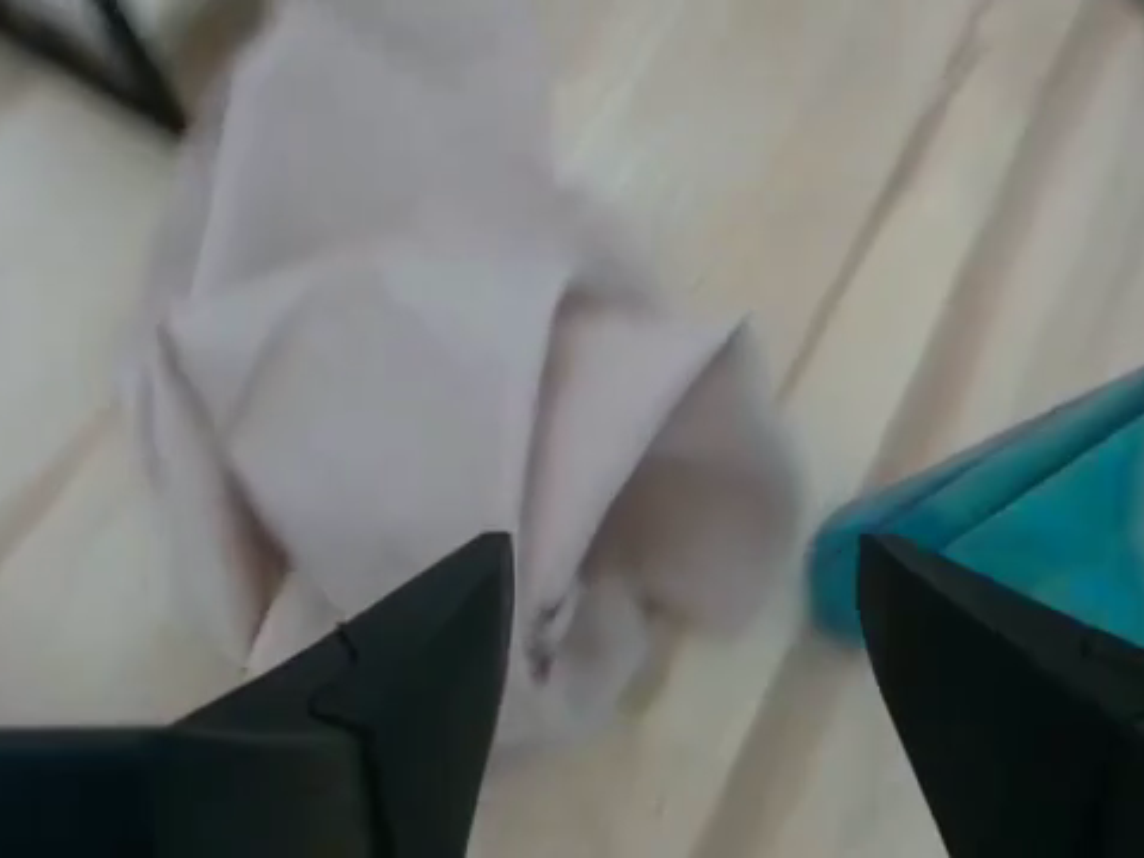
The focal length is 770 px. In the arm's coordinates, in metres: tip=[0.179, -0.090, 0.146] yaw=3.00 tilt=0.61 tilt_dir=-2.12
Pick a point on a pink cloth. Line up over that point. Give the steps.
Pink cloth: at (449, 406)
Spot straight below the gripper: (523, 585)
Error right in the picture ≈ -0.031 m
Error up in the picture ≈ 0.041 m
Picture right, in the arm's axes = (cos(yaw), sin(yaw)) = (cos(3.00), sin(3.00)) = (-0.990, 0.141)
Picture up, in the arm's axes = (-sin(yaw), cos(yaw)) = (-0.141, -0.990)
Move = error right × picture right + error up × picture up = -0.031 × (-0.990, 0.141) + 0.041 × (-0.141, -0.990) = (0.025, -0.045) m
Target = tip + move = (0.179, -0.090) + (0.025, -0.045) = (0.204, -0.135) m
Length of the move = √(0.025² + (-0.045)²) = 0.051 m
Lined up before the move (within 0.02 m)? 0.051 ≥ 0.02, so no
